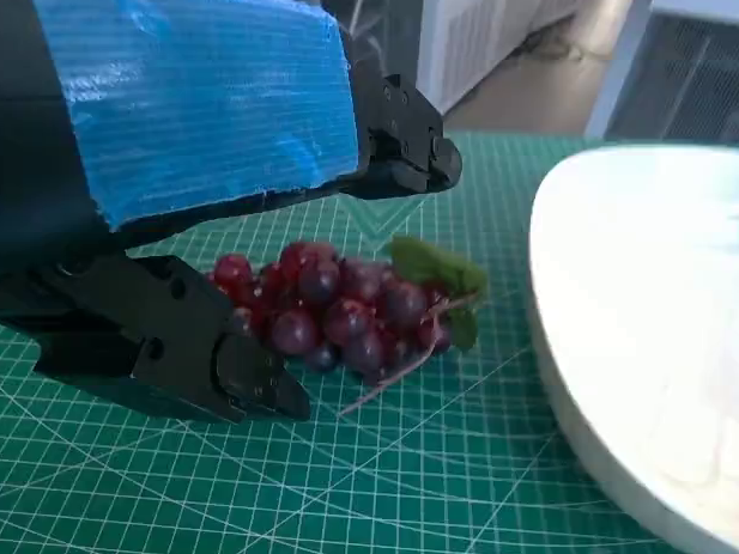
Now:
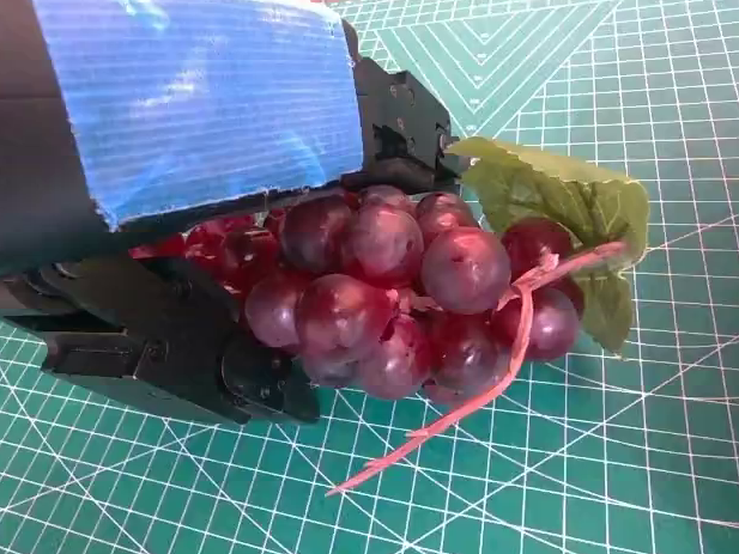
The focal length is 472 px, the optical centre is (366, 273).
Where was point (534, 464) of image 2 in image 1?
[427, 418]
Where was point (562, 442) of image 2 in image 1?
[440, 405]
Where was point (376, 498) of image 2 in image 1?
[334, 445]
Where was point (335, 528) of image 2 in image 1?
[309, 465]
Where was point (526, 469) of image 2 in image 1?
[422, 421]
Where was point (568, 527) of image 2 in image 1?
[446, 448]
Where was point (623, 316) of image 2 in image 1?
[471, 330]
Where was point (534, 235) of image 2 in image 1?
[433, 288]
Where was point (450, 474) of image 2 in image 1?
[379, 427]
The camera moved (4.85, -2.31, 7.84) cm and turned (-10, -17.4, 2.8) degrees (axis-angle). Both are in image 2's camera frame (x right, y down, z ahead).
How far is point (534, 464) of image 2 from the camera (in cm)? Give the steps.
Match in image 1: (427, 418)
Lens distortion: small
Corrected for the turn = (427, 418) rotated by (10, 17.4, -2.8) degrees = (584, 333)
Parallax in y = 333 − 464 = -131 px
Pixels from centre = 333 − 273 = 60 px
Depth = (focal length × move down − pixels from centre × move ahead) / parallax = (472 × (-2.31) − 60 × 7.84) / (-131) = (-1090.32 − 470.4) / (-131) = -1560.72 / (-131) = 11.9 cm
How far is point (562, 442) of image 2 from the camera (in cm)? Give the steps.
Match in image 1: (440, 405)
Lens distortion: small
Corrected for the turn = (440, 405) rotated by (10, 17.4, -2.8) degrees = (599, 320)
Parallax in y = 320 − 442 = -122 px
Pixels from centre = 320 − 273 = 47 px
Depth = (focal length × move down − pixels from centre × move ahead) / parallax = (472 × (-2.31) − 47 × 7.84) / (-122) = (-1090.32 − 368.48) / (-122) = -1458.8 / (-122) = 12.0 cm
